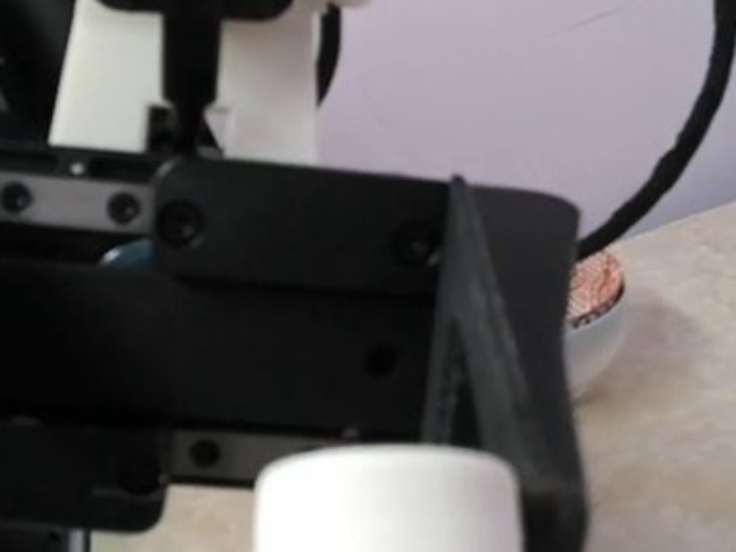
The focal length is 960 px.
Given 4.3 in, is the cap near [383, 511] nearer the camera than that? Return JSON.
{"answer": true}
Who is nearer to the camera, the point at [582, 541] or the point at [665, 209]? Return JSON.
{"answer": "point at [582, 541]"}
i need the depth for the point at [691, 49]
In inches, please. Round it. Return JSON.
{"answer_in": 31}
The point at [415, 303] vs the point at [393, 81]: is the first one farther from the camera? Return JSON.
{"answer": false}
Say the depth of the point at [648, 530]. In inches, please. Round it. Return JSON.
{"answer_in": 18}
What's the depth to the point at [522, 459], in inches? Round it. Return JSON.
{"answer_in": 4}
